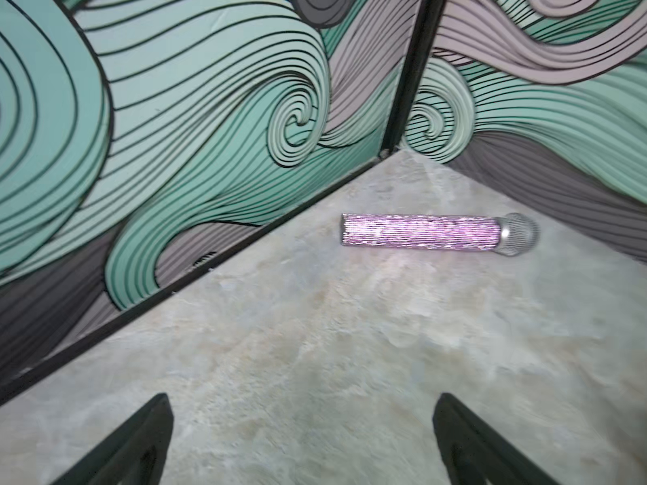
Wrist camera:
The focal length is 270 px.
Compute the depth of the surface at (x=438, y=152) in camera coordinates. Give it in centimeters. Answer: 54.0 centimeters
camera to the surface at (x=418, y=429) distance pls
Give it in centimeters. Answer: 22.1 centimeters
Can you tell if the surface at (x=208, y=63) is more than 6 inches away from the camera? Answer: Yes
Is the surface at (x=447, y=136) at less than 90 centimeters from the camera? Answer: Yes
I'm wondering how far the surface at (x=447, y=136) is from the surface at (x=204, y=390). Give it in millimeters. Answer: 531 millimeters
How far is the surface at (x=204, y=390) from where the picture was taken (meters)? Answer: 0.214 meters
